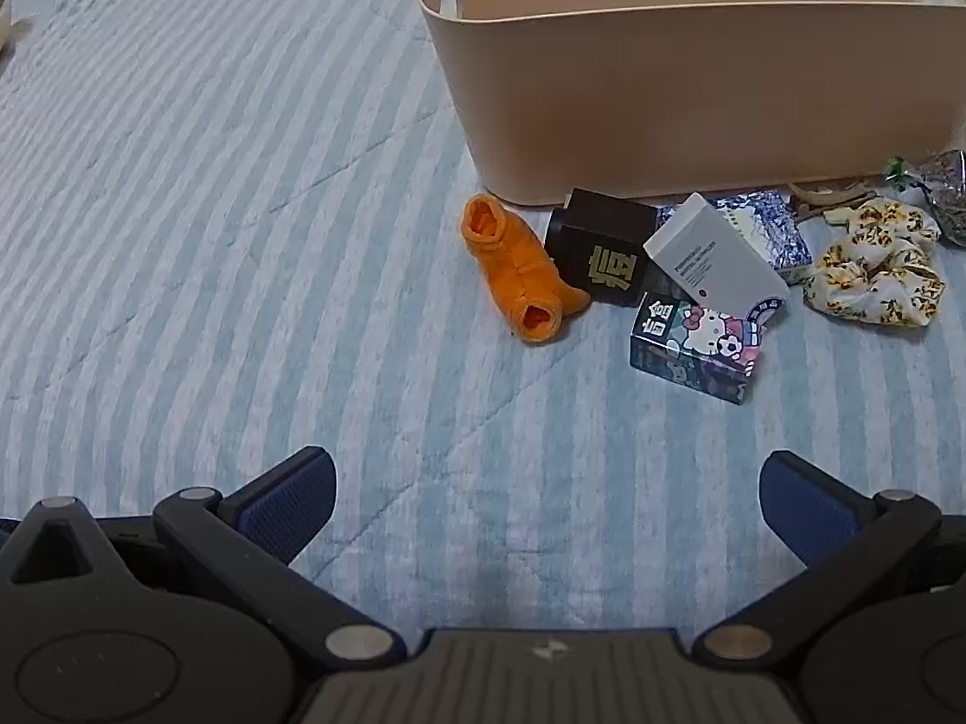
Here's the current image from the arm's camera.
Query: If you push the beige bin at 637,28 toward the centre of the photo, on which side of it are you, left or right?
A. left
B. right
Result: B
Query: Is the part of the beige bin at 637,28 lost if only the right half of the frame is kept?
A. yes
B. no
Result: B
